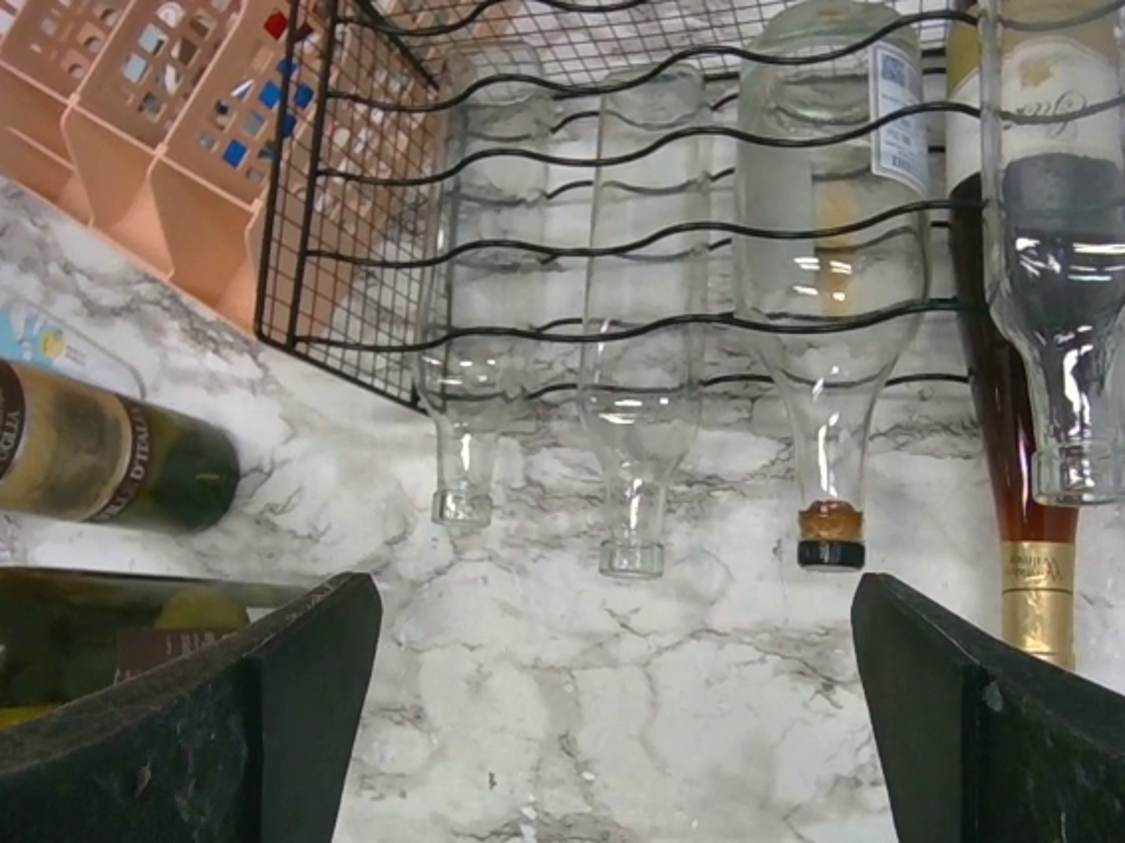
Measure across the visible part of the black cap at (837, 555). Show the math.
Actual size ≈ 2.8 cm
Edges: (798, 555), (865, 555)
Apparent size = 865 - 798 = 67 px
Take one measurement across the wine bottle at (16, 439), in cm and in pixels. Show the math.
Actual size ≈ 6.9 cm
Edges: (8, 510), (26, 364)
Apparent size = √((26 - 8)² + (510 - 364)²) = 147 px
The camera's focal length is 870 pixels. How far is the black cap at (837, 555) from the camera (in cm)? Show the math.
Depth = focal length · actual size / apparent size = 870 · 2.8 / 67 = 36.4 cm
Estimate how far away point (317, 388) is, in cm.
52.5
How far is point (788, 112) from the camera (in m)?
0.389
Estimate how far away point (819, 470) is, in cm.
37.1
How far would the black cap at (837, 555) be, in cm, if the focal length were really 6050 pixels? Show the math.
Depth = focal length · actual size / apparent size = 6050 · 2.8 / 67 = 252.8 cm
